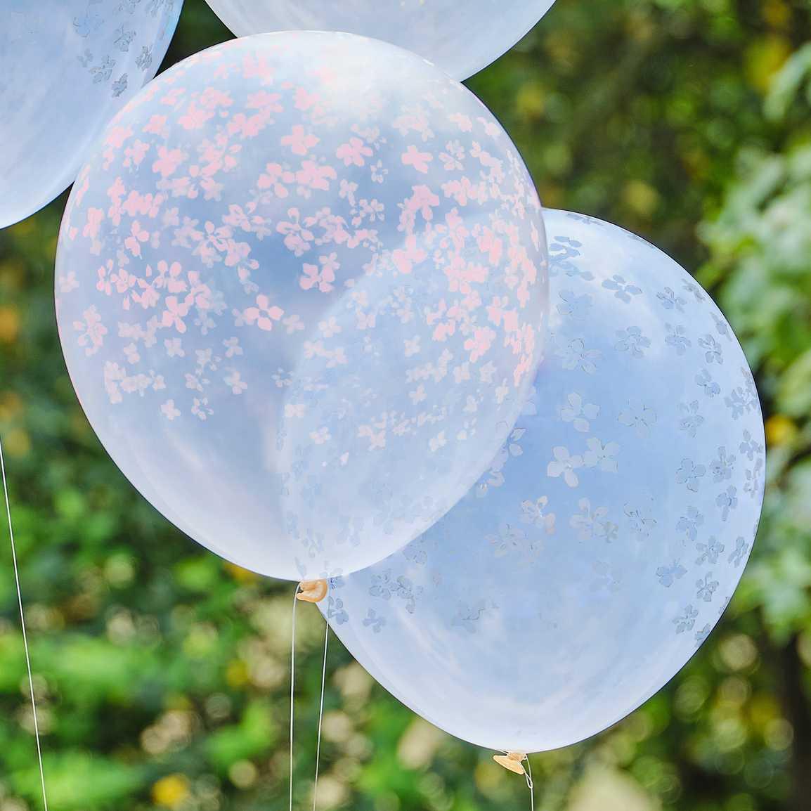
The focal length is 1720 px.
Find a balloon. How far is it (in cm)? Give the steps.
Pixel: (304, 295)
Edges: (296, 575), (308, 36)
Size in the image = √((308 - 296)² + (575 - 36)²) = 539 px
Physical size ≈ 31.0 cm
Depth = focal length · physical size / size in the image = 1720 · 31.0 / 539 = 98.9 cm
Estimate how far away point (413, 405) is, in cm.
99.4
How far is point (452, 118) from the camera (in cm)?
100.7
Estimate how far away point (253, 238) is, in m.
0.968
